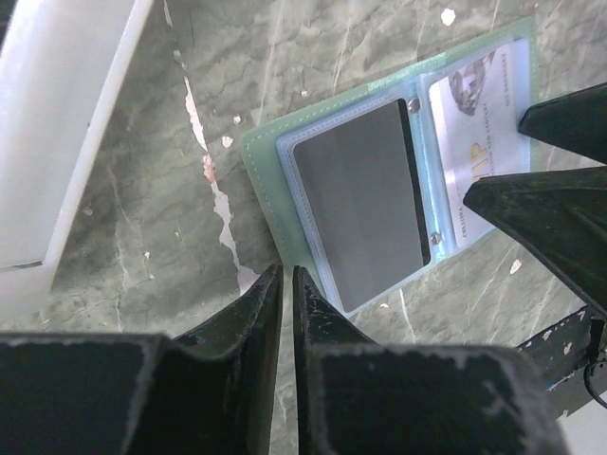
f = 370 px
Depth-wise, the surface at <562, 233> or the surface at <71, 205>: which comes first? The surface at <71, 205>
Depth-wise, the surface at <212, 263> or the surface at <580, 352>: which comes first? The surface at <212, 263>
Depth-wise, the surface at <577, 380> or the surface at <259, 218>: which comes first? The surface at <259, 218>
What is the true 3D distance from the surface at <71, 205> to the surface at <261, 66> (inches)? 3.1 in
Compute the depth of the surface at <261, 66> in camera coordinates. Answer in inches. 5.3 in
